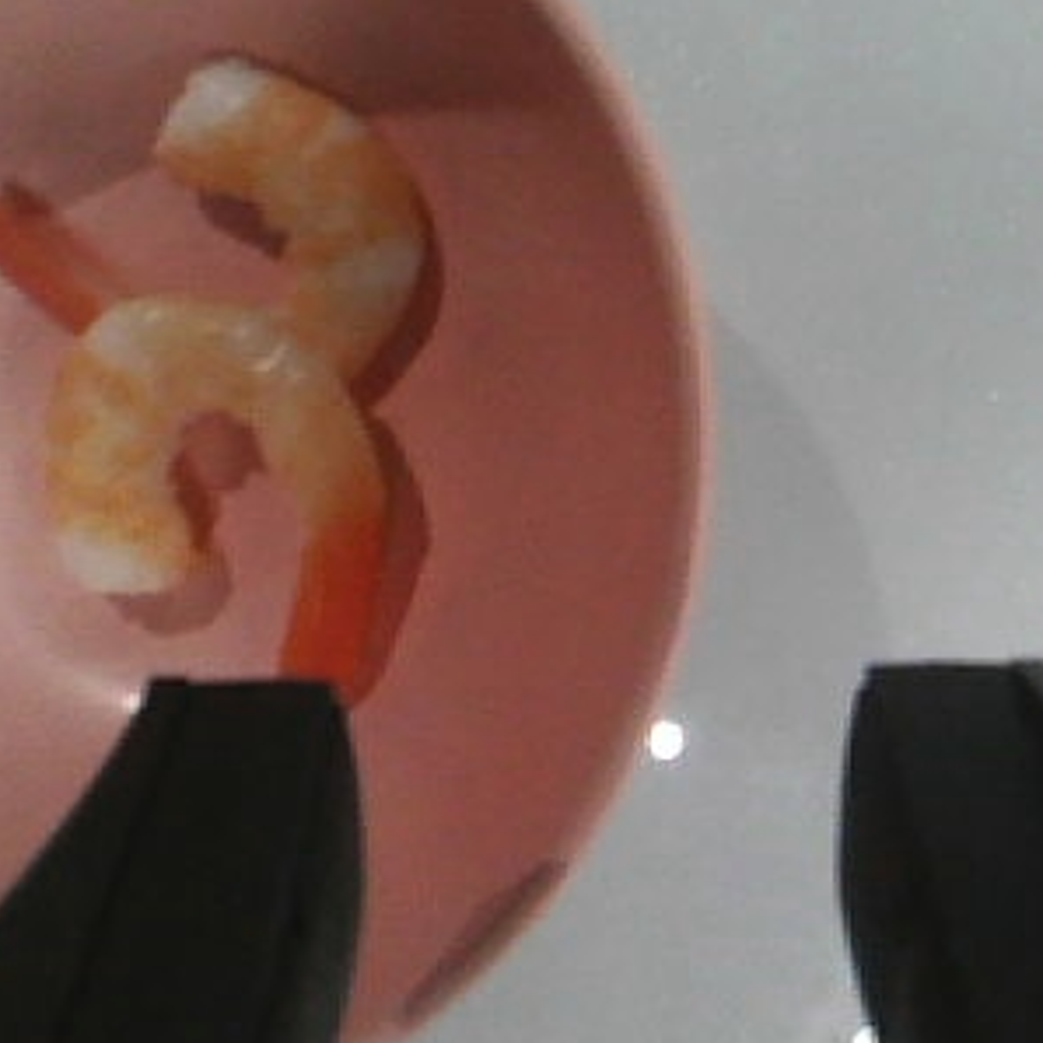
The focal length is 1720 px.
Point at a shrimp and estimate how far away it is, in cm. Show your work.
Location: (253, 134)
Endpoints: (188, 85), (406, 303)
Span in the image = √((406 - 188)² + (303 - 85)²) = 308 px
True span ≈ 3.6 cm
Distance from the camera = focal length · true span / span in the image = 1720 · 3.6 / 308 = 20.1 cm
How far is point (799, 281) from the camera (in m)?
0.22
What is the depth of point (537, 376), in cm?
19.8
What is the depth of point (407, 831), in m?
0.18
